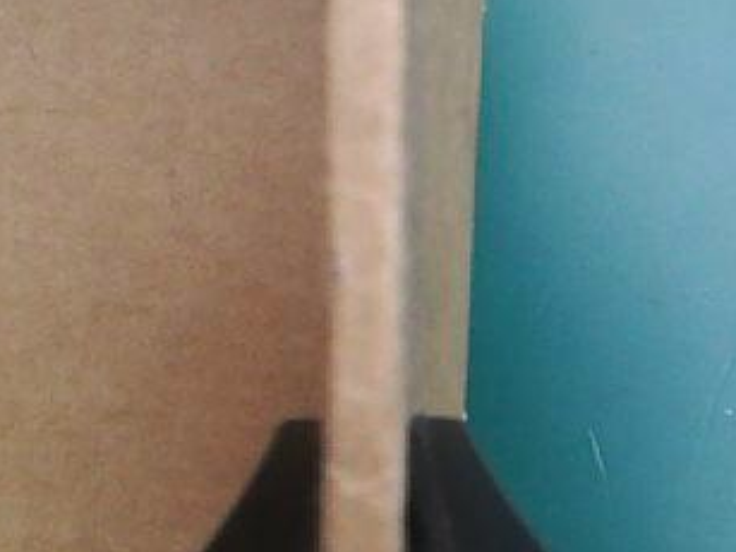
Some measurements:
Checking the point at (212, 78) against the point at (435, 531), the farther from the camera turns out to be the point at (212, 78).
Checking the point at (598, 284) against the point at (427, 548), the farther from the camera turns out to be the point at (598, 284).
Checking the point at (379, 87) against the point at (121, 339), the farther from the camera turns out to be the point at (121, 339).
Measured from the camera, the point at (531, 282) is 28.8 centimeters away.
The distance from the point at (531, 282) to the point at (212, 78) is 12.9 centimeters.
